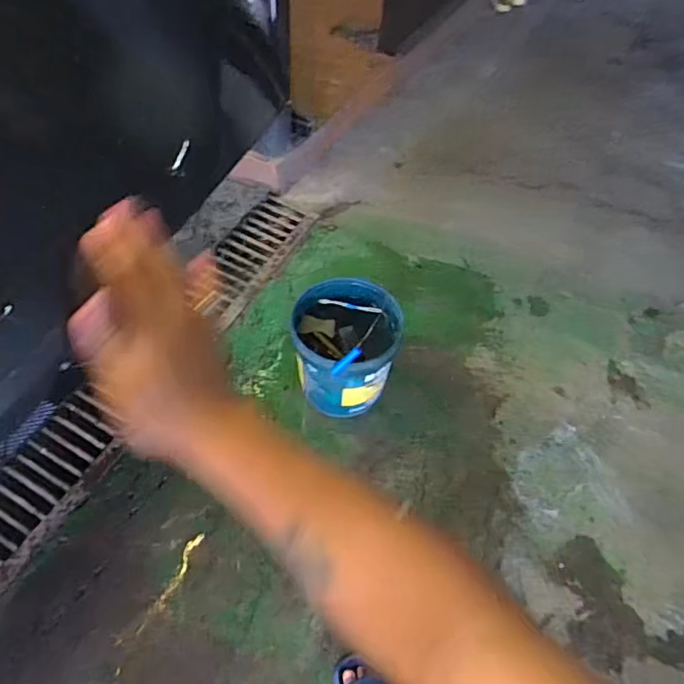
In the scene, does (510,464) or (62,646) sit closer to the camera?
(62,646)

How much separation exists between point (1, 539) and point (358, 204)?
1870 mm

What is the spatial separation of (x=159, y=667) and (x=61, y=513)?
505mm

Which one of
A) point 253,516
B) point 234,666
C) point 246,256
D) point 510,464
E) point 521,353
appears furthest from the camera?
point 246,256

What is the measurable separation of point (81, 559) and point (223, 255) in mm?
1120

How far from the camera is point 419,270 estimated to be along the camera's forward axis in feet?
6.496

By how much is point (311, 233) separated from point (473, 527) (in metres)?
1.289

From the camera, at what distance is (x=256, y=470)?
0.380 meters

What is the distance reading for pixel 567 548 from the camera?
1444mm

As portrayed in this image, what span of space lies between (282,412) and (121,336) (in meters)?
1.466

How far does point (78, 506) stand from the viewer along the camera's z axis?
1.486 m

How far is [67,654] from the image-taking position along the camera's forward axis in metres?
1.289

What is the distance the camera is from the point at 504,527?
1478mm

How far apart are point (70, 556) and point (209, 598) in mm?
407

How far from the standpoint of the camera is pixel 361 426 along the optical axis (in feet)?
5.311

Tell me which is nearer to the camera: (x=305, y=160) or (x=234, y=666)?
(x=234, y=666)

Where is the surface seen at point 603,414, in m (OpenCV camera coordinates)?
(0.850, 0.234, 1.724)

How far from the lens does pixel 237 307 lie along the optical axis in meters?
1.936

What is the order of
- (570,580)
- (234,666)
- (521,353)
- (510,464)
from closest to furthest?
(234,666)
(570,580)
(510,464)
(521,353)

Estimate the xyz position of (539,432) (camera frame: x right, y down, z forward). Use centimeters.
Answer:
(61.0, 27.7, 163.3)

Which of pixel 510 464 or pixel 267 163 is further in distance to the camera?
pixel 267 163

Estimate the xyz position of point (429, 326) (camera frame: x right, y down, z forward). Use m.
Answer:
(0.318, -0.056, 1.934)

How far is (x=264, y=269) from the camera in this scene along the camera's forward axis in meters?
2.066
